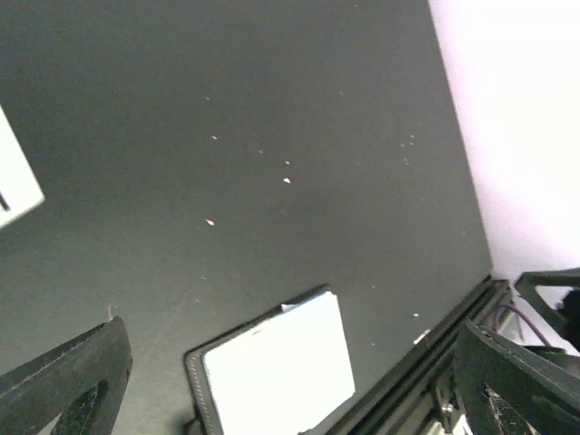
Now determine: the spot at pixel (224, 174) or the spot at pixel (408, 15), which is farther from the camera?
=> spot at pixel (408, 15)
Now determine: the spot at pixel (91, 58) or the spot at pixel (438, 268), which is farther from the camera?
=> spot at pixel (438, 268)
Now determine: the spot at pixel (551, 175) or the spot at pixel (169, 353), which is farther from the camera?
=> spot at pixel (551, 175)
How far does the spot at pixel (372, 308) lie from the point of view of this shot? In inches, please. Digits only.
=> 15.2
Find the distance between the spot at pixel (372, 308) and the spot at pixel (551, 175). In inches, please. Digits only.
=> 20.1
